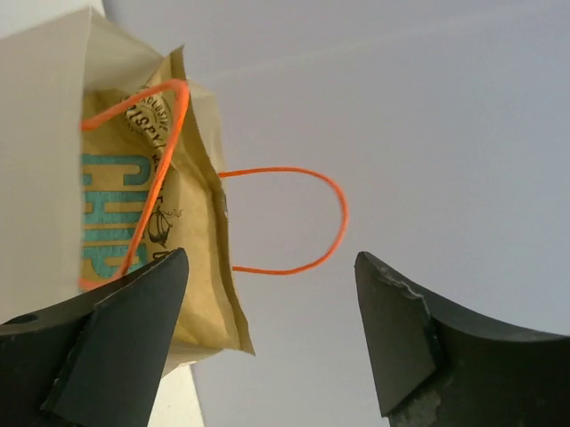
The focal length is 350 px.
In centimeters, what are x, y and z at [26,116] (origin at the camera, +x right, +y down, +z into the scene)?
(-16.4, -6.5, 21.9)

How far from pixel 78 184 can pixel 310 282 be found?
0.38m

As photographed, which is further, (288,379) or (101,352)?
(288,379)

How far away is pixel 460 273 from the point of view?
0.45 metres

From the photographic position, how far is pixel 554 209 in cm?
39.4

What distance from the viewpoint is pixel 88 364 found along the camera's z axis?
0.246 feet

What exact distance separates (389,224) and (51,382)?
434 mm

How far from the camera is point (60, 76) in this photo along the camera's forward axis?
0.21 metres

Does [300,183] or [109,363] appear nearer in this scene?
[109,363]

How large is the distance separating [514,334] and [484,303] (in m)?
0.45

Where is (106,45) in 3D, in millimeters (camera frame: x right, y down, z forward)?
(-107, -103, 206)

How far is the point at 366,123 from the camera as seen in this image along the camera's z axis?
0.43 meters

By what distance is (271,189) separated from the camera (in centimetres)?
50.5

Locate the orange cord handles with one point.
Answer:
(331, 191)

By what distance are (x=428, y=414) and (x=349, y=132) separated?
39.9 centimetres

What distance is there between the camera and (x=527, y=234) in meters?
0.41

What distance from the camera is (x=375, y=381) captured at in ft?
0.39

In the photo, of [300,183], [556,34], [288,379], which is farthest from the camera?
[288,379]
